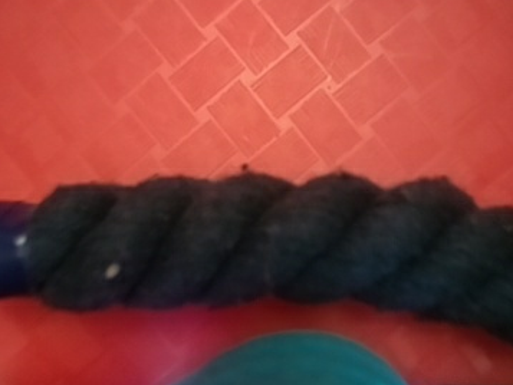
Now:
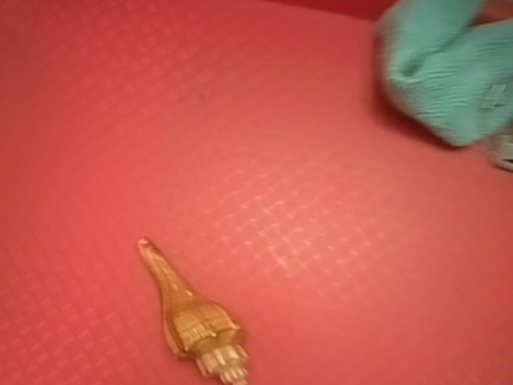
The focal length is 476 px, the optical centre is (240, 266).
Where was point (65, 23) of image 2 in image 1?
out of view
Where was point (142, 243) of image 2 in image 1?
out of view
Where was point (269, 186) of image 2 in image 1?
out of view
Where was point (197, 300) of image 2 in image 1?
out of view
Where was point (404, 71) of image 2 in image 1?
out of view
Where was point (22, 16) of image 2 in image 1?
out of view
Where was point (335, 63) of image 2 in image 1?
out of view
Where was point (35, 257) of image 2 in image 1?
out of view
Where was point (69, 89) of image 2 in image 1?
out of view
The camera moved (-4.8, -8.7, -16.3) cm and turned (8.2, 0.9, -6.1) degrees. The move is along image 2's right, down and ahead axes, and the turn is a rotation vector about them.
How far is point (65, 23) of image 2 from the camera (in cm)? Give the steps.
In image 1: out of view, so can't triangulate
Depth by eye ≈ 25.2 cm
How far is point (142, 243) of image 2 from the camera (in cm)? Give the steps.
In image 1: out of view, so can't triangulate
Depth by eye ≈ 24.1 cm
